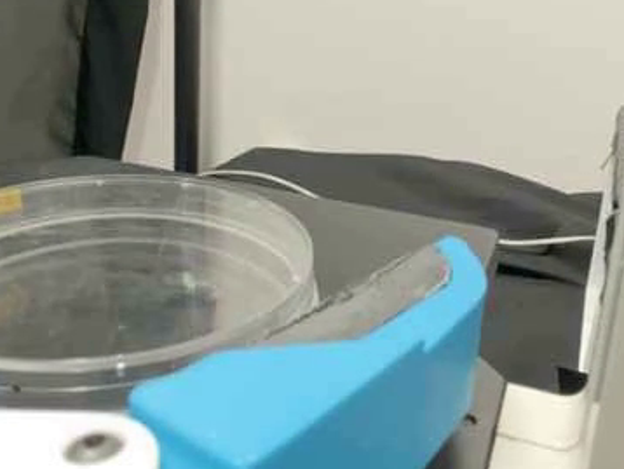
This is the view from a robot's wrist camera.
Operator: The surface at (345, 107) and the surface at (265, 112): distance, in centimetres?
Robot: 11.0 cm
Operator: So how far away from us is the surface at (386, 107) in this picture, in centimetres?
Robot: 93.7 cm
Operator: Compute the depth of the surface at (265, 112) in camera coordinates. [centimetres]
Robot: 100.0 cm
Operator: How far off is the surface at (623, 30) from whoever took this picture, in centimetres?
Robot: 80.5 cm
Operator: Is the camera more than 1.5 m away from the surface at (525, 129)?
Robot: No
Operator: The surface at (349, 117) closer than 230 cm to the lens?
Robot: Yes
